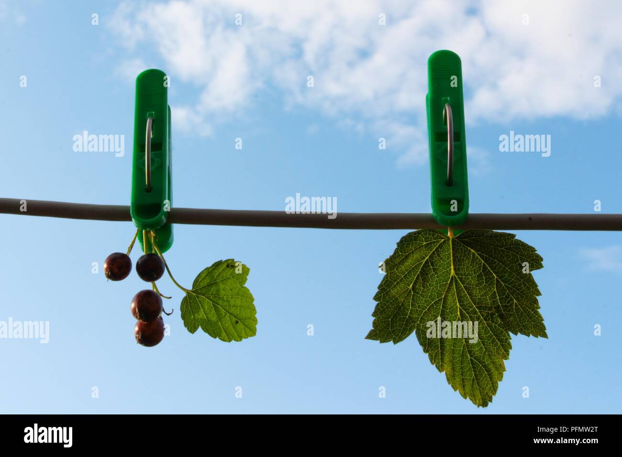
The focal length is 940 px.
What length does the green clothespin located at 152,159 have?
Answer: Approximately 7.2cm
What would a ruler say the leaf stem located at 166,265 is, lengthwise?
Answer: Approximately 2.9cm
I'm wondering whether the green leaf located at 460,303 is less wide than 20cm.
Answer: Yes
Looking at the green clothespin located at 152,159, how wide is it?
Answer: Approximately 1.5cm
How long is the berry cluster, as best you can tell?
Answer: Approximately 4.2cm
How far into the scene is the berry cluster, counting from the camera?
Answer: Approximately 38.3cm
